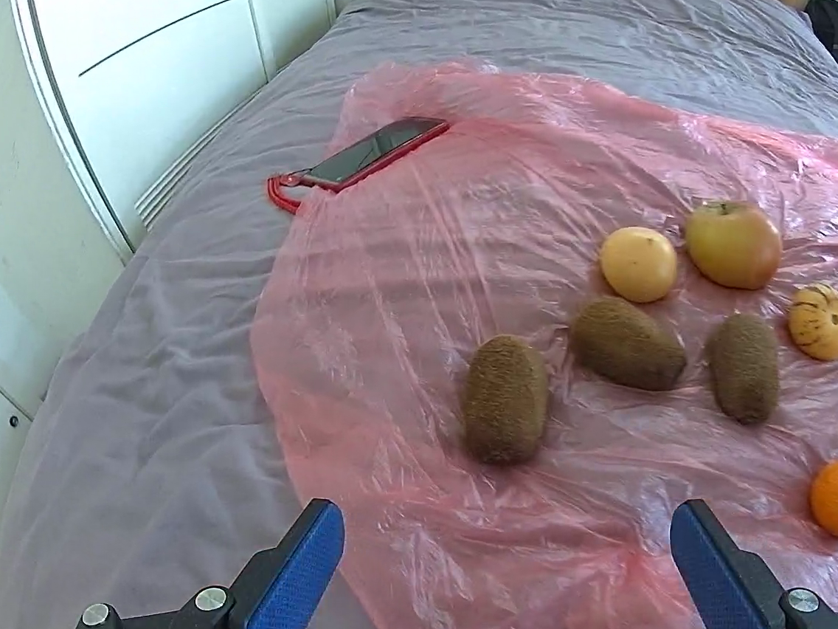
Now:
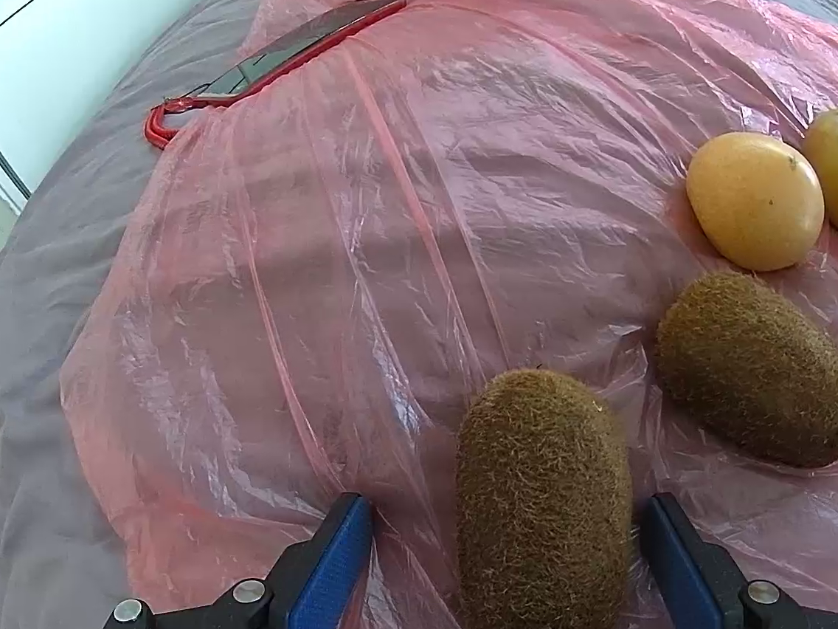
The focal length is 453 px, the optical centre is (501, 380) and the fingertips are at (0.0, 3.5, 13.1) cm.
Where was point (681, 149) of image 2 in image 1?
[602, 238]
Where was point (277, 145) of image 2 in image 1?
[380, 225]
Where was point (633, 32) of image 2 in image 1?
[587, 162]
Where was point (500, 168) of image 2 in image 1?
[501, 249]
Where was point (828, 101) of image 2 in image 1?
[723, 195]
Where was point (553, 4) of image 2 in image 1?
[542, 141]
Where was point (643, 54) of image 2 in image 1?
[591, 177]
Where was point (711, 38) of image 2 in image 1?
[636, 164]
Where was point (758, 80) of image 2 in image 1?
[665, 189]
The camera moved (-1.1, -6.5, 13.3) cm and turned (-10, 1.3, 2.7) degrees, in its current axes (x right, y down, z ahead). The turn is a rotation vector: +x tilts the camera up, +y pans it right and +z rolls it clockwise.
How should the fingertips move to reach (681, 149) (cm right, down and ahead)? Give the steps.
Same point in image 1: (602, 238)
Lens distortion: too large to triangulate
Depth by eye ≈ 14.8 cm
Right of the camera ≈ 7.0 cm
Down from the camera ≈ -8.9 cm
From the fingertips = (right, down, depth) - fingertips = (7.0, -8.9, 14.8) - (0.0, 3.5, 13.1) = (7.0, -12.4, 1.7) cm
Between the fingers? no
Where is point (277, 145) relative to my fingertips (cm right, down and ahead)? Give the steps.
Same point in image 1: (380, 225)
Lens distortion: too large to triangulate
Depth by eye ≈ 14.6 cm
Right of the camera ≈ -8.8 cm
Down from the camera ≈ -9.3 cm
From the fingertips = (right, down, depth) - fingertips = (-8.8, -9.3, 14.6) - (0.0, 3.5, 13.1) = (-8.8, -12.8, 1.5) cm
Between the fingers? no
